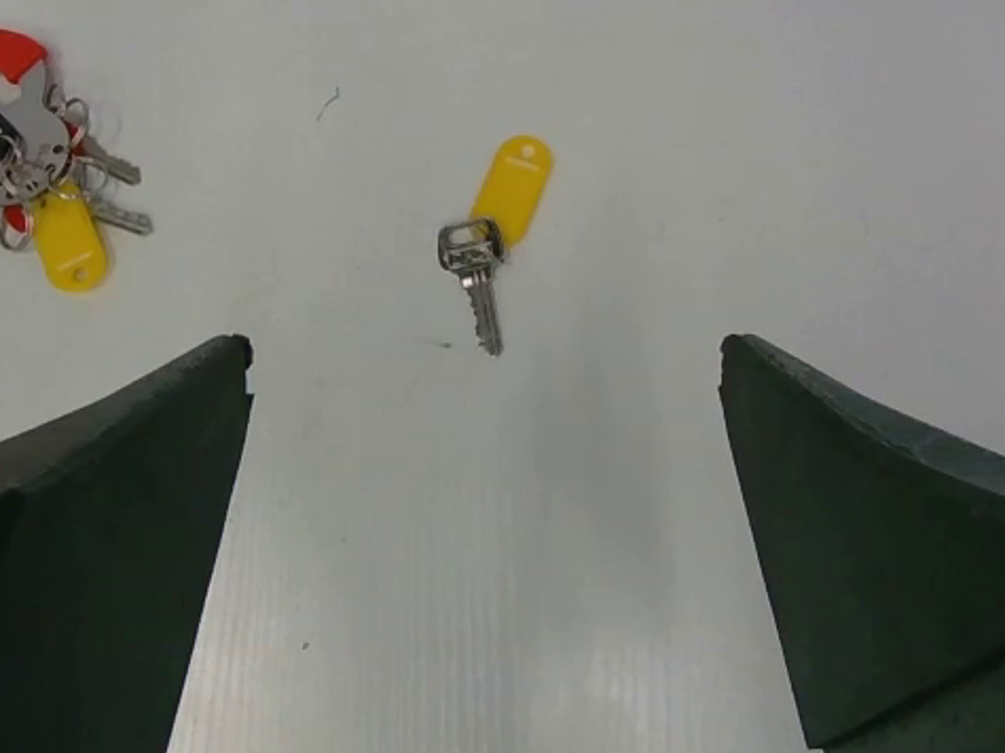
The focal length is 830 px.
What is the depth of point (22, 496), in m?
0.078
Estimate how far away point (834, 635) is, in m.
0.101
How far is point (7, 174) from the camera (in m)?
0.313
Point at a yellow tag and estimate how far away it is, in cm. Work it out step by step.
Position in the image: (517, 178)
Endpoints: (487, 177), (538, 198)
Size in pixels = sqrt((538 - 487)**2 + (198 - 177)**2) = 55 px
True size ~ 2.1 cm
Depth = focal length * true size / size in pixels = 830 * 2.1 / 55 = 31.7 cm
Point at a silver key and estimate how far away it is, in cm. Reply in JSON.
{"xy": [468, 244], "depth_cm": 30.5}
